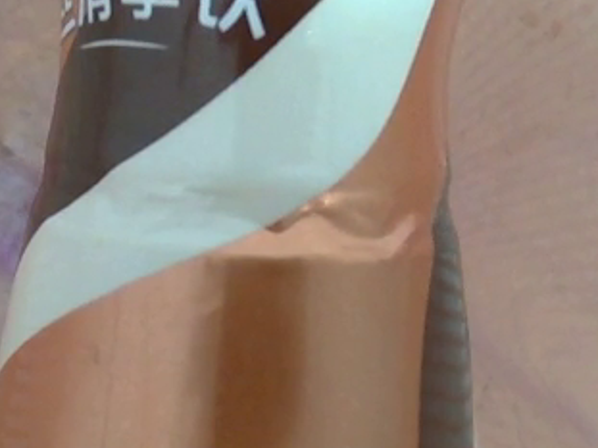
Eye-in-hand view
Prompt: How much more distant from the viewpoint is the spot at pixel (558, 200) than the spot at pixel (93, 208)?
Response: 306 millimeters

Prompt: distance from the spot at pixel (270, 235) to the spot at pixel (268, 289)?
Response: 4 millimeters

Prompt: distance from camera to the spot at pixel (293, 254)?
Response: 62 millimeters

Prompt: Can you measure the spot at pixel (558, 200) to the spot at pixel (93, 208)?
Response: 335 millimeters

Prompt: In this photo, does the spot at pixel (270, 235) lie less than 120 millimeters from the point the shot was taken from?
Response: Yes

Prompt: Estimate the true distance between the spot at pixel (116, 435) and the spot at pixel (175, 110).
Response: 28 millimeters

